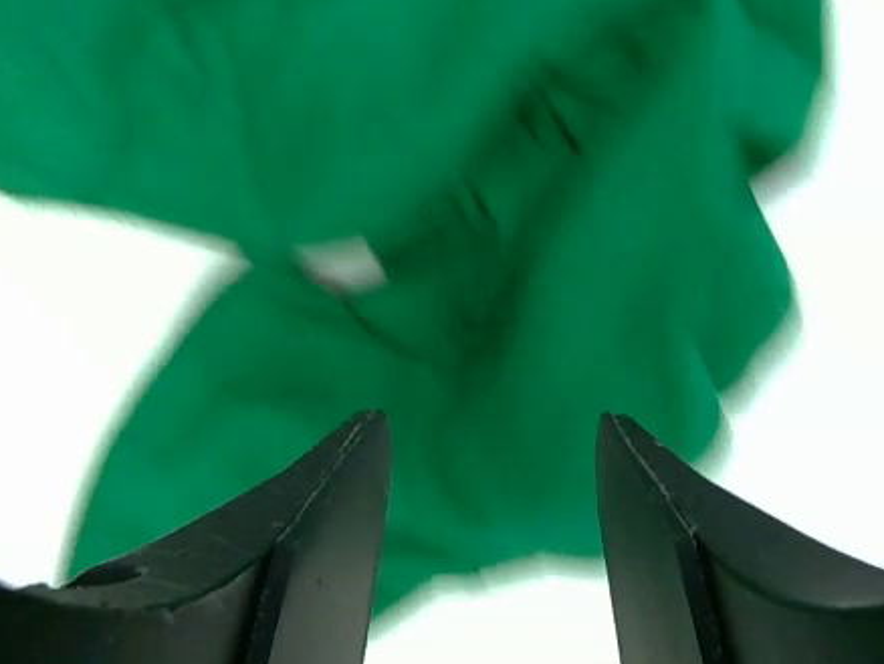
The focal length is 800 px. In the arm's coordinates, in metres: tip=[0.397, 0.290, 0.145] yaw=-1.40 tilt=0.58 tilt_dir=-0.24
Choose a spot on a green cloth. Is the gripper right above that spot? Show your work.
Green cloth: at (511, 59)
Spot straight below the gripper: (396, 255)
Gap right in the image ≈ 0.037 m
Gap up in the image ≈ 0.063 m
Image right, in the arm's axes = (cos(yaw), sin(yaw)) = (cos(-1.40), sin(-1.40)) = (0.170, -0.985)
Image up, in the arm's axes = (-sin(yaw), cos(yaw)) = (0.985, 0.170)
Move = gap right × image right + gap up × image up = 0.037 × (0.170, -0.985) + 0.063 × (0.985, 0.170) = (0.068, -0.026) m
Target = tip + move = (0.397, 0.290) + (0.068, -0.026) = (0.465, 0.264) m
Length of the move = √(0.068² + (-0.026)²) = 0.073 m
Lined up (within 0.02 m)? 0.073 ≥ 0.02, so no
